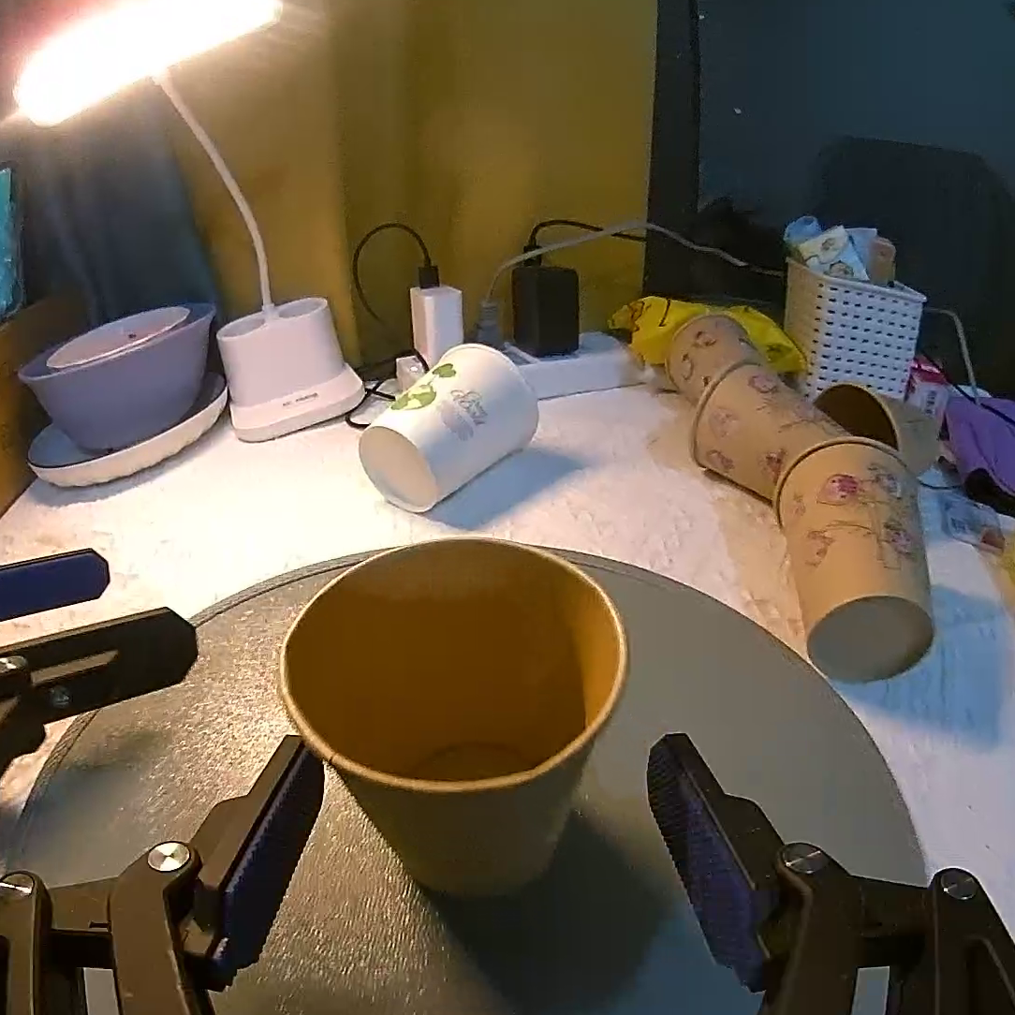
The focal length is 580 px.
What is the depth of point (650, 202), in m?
0.397
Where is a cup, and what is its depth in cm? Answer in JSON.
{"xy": [474, 409], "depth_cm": 28.8}
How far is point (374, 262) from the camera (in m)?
0.398
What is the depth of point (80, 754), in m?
0.184
